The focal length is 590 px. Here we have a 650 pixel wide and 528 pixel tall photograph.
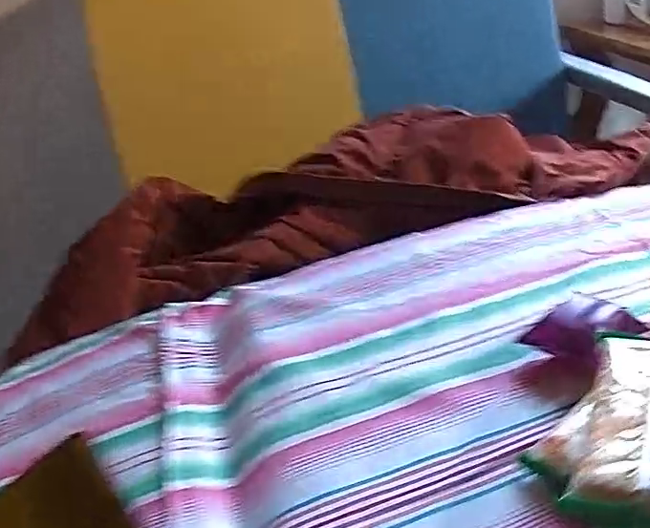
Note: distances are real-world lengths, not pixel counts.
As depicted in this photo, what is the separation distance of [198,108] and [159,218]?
0.36m

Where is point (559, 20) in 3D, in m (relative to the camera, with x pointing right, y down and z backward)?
(0.495, -0.612, -1.241)

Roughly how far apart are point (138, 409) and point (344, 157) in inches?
12.69

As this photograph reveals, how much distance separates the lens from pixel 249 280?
1.695ft

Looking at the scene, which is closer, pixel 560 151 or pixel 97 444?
pixel 97 444

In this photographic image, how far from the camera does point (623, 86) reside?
2.708 feet

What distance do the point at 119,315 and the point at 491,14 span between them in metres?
0.76

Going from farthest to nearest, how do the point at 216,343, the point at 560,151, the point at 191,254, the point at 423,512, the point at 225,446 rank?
1. the point at 560,151
2. the point at 191,254
3. the point at 216,343
4. the point at 225,446
5. the point at 423,512

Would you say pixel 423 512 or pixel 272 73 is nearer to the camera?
pixel 423 512

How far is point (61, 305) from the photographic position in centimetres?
54.6

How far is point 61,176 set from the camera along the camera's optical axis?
2.887 feet

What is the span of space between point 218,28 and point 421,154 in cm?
47.9

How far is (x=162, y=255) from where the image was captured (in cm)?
58.8

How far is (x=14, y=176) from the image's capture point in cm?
86.6

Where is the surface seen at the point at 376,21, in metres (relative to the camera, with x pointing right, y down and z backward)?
(0.057, -0.397, -0.896)

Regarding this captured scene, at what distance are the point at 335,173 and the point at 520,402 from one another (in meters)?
0.34

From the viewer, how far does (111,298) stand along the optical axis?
21.13 inches

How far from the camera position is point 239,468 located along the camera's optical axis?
0.30 m

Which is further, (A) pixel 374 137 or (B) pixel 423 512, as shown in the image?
(A) pixel 374 137

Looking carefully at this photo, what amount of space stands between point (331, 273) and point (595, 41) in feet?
3.29

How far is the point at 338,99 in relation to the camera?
0.92 meters

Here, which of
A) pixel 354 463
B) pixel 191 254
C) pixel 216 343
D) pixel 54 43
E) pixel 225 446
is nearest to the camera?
pixel 354 463

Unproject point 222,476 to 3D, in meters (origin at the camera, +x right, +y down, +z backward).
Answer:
(-0.059, 0.111, -0.302)
